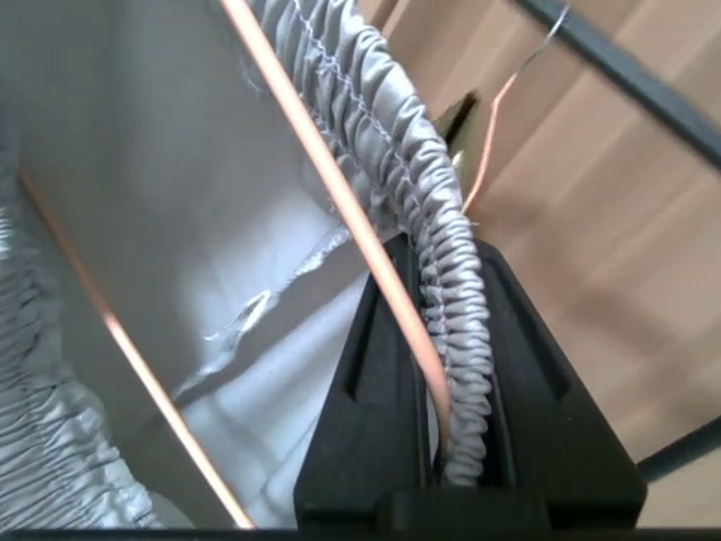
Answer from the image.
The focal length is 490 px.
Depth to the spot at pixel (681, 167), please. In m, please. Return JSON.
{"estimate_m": 0.552}
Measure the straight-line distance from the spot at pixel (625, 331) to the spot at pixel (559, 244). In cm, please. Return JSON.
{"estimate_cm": 15.5}
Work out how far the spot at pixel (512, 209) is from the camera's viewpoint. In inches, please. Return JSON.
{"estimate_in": 27.3}
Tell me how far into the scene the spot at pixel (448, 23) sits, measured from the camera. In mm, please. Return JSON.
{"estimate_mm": 656}
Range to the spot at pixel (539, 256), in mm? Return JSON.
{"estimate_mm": 692}
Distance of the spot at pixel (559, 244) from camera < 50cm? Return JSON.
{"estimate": false}
